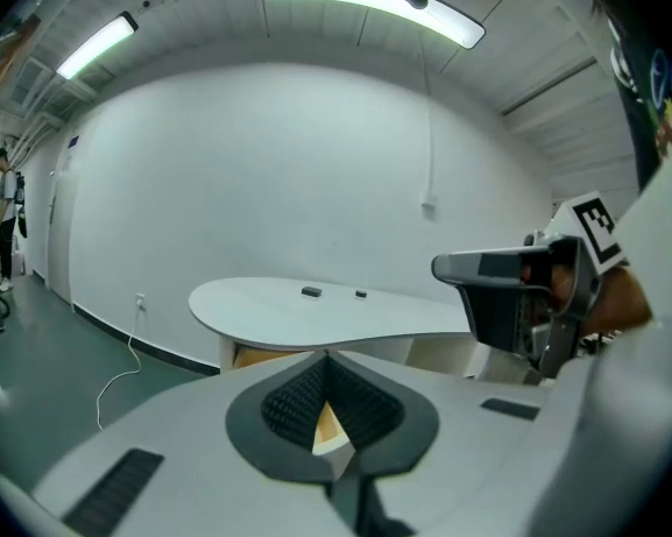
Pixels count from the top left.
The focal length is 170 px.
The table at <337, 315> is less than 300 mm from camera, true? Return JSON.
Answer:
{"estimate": false}
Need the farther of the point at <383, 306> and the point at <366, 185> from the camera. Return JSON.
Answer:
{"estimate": "point at <366, 185>"}
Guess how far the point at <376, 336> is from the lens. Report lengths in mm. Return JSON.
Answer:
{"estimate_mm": 393}
